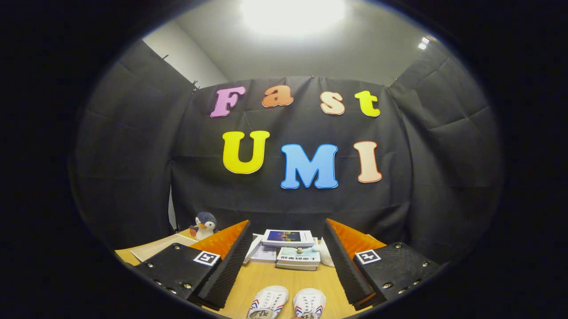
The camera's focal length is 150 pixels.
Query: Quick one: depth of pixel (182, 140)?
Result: about 95.5 centimeters
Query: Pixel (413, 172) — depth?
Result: about 76.5 centimeters
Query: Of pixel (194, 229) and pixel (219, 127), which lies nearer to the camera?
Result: pixel (194, 229)
